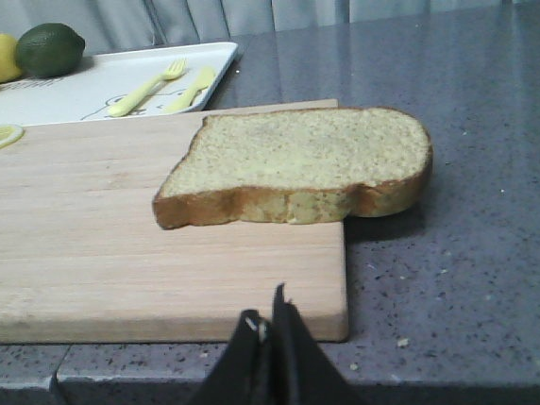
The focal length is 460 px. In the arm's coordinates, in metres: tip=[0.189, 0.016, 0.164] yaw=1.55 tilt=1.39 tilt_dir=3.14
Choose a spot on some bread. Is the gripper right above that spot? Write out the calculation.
Bread: pixel (302, 164)
Spot straight below the gripper: below the image
Offset right in the image ≈ 0.016 m
Offset up in the image ≈ 0.148 m
Image right, in the arm's axes = (cos(yaw), sin(yaw)) = (cos(1.55), sin(1.55)) = (0.021, 1.000)
Image up, in the arm's axes = (-sin(yaw), cos(yaw)) = (-1.000, 0.021)
Move = offset right · image right + offset up · image up = 0.016 · (0.021, 1.000) + 0.148 · (-1.000, 0.021) = (-0.148, 0.019) m
New position = tip + move = (0.189, 0.016) + (-0.148, 0.019) = (0.041, 0.035) m
Distance to move = √((-0.148)² + 0.019²) = 0.149 m
Lined up (within 0.02 m)? 0.149 ≥ 0.02, so no
